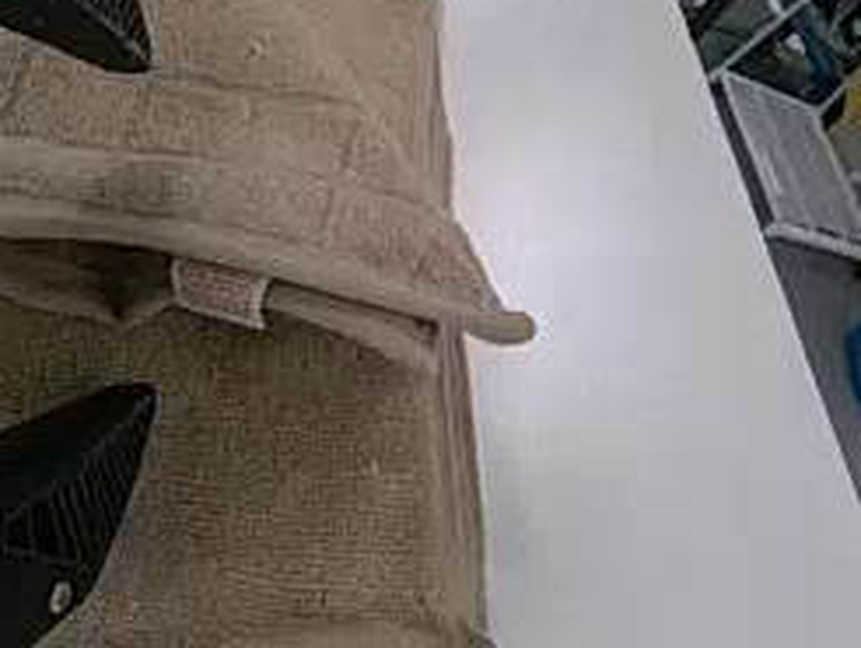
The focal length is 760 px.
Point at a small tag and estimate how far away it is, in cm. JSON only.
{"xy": [218, 288], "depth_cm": 19.1}
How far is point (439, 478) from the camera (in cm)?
21.7
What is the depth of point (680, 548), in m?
0.26
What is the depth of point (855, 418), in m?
1.66
